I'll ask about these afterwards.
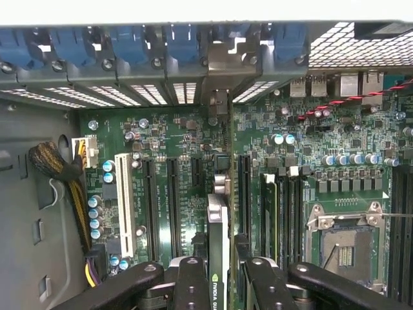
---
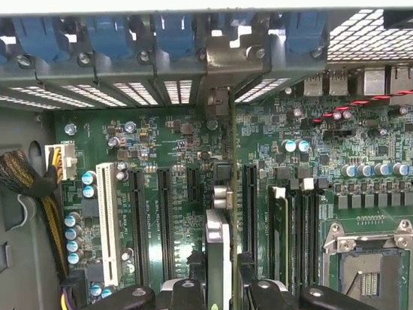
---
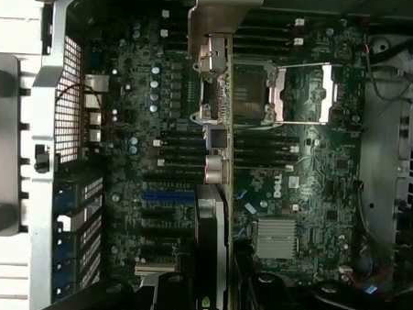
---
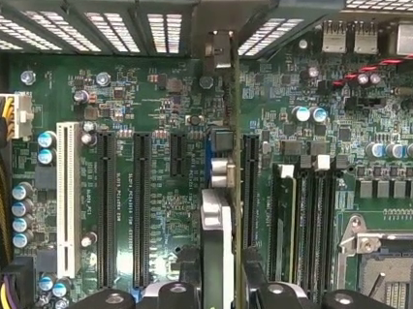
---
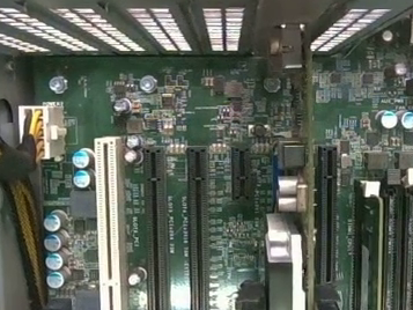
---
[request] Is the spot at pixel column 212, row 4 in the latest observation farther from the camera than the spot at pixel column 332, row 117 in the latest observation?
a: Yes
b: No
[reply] b
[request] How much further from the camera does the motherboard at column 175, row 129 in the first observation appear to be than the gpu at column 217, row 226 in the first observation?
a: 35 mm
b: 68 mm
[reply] b
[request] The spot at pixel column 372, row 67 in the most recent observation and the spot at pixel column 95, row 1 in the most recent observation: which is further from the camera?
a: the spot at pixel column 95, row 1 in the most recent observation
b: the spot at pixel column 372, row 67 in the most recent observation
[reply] b
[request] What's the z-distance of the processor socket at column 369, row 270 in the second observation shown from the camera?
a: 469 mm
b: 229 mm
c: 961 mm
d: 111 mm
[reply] b
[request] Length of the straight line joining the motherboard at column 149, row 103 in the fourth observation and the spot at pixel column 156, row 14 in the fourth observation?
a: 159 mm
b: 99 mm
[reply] b
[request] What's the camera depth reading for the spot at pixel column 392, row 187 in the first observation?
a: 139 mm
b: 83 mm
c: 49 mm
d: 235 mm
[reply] d
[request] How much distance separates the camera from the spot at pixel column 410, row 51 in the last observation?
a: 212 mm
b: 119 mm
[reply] a
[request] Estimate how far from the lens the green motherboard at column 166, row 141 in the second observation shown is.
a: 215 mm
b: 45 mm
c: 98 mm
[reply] a
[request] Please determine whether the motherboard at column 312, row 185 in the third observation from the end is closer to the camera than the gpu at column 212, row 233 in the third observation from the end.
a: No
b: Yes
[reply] a
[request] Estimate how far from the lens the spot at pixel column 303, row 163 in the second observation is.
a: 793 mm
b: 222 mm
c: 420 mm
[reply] b
